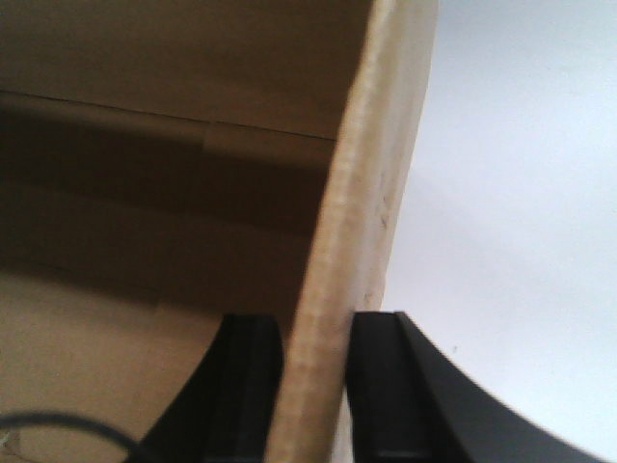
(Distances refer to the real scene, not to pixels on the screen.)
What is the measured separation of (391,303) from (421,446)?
0.277m

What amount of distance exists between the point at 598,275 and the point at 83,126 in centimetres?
40.7

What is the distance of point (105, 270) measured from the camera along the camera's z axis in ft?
1.208

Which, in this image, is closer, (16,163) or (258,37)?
(258,37)

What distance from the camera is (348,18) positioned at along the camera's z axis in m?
0.211

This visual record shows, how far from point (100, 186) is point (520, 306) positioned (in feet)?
1.085

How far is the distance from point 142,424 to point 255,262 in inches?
5.18

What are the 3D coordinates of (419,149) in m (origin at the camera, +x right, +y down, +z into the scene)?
(0.086, -0.051, 0.371)

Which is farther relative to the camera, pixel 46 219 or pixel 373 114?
pixel 46 219

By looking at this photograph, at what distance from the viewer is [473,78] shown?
0.380 metres

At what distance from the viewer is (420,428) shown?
0.248ft

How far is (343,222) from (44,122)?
40.2cm

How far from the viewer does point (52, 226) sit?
15.34 inches

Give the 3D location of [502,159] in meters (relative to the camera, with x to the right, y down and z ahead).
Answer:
(0.145, -0.041, 0.360)

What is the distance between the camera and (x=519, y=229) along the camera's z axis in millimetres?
345

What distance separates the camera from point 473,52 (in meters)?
0.385

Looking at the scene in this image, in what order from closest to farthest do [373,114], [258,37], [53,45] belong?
1. [373,114]
2. [258,37]
3. [53,45]

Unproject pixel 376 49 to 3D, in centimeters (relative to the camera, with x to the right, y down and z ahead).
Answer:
(1.4, -3.3, 9.7)

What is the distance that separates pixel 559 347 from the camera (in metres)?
0.321

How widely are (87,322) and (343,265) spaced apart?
0.321 m

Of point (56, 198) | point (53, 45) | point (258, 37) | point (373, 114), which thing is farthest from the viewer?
point (56, 198)

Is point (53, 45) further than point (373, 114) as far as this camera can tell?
Yes

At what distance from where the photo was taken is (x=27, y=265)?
38.1 cm
